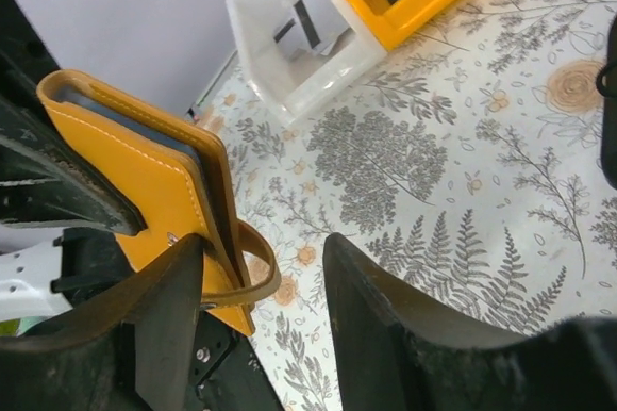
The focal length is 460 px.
fingertips to the wallet at (155, 191), forward component along the approach axis only?

1.0 centimeters

How far into the scene is the white box at (294, 31), counting from the camera?

52.7 centimeters

Does the wallet at (155, 191) lie on the left-hand or right-hand side of the gripper?

left

Where is the white box at (294, 31) left-right relative to the gripper fingers, and how far?

3.4 centimeters right

